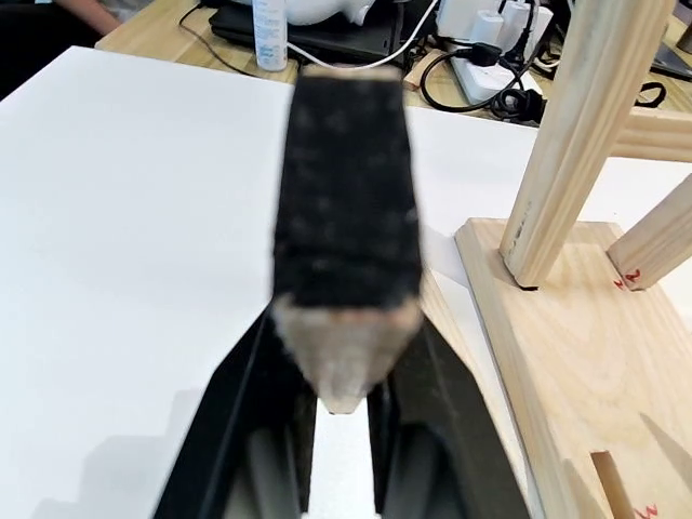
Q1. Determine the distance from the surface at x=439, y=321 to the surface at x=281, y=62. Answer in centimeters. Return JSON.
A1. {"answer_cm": 38.1}

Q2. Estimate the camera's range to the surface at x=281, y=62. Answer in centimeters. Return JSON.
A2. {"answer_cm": 41.7}

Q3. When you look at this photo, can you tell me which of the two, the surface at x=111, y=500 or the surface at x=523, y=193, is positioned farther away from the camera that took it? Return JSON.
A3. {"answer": "surface at x=523, y=193"}

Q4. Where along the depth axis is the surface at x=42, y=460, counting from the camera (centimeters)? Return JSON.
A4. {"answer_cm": 16.7}

